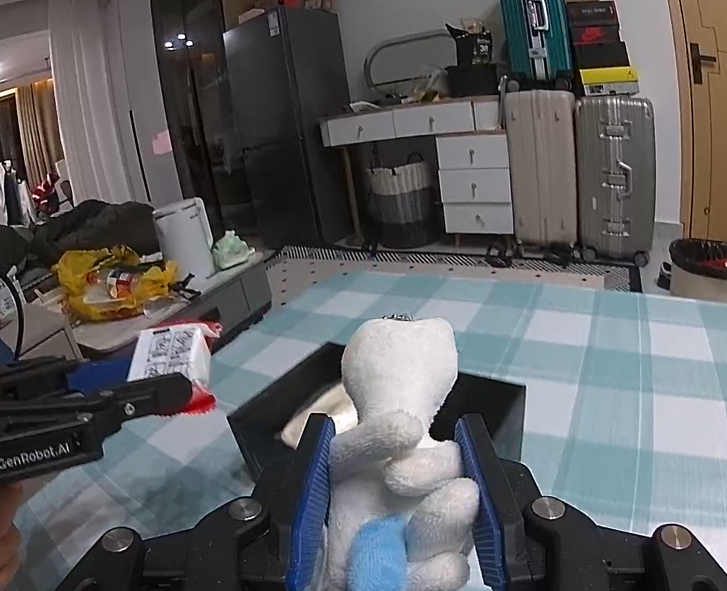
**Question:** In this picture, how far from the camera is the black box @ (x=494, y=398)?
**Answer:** 0.29 metres

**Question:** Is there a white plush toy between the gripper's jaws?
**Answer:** Yes, the gripper's jaws are around a white plush toy.

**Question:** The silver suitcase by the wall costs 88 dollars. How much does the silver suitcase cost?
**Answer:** The silver suitcase costs 88 dollars.

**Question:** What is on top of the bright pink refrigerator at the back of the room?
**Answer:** The refrigerator isn't bright pink but dark grey, and there are some boxes or packages on top of it.

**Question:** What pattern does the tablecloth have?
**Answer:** The tablecloth has a checked pattern in blue-green and white.

